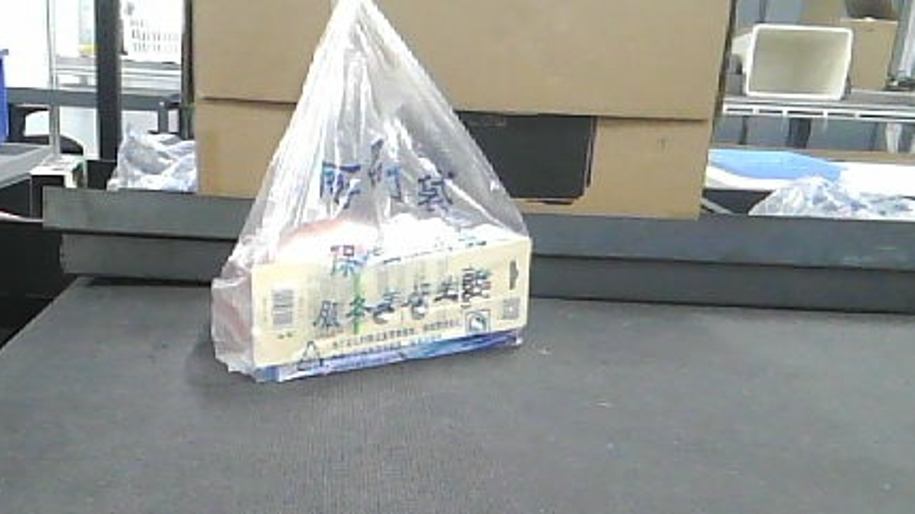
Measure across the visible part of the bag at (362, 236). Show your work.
Actual size ≈ 24.5 cm
Opposite edges: (328, 18), (383, 363)
Size in the image = √((383 - 328)² + (363 - 18)²) = 349 px
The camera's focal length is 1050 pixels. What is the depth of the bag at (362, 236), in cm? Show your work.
Depth = focal length × actual size / size in the image = 1050 × 24.5 / 349 = 73.7 cm
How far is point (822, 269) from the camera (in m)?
0.92
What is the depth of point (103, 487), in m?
0.54
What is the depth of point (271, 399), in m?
0.67
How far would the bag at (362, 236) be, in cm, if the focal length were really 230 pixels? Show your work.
Depth = focal length × actual size / size in the image = 230 × 24.5 / 349 = 16.1 cm
